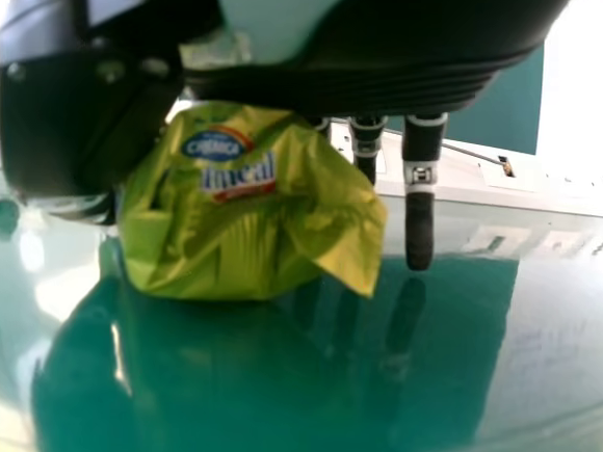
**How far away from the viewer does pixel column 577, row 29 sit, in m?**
~0.64m.

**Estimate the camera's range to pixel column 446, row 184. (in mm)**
~538mm.

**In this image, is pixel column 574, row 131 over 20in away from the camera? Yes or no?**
Yes.

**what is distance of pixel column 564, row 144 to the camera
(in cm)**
~69cm.

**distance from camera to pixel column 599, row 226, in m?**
~0.53m.

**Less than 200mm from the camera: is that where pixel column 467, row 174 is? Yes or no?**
No.

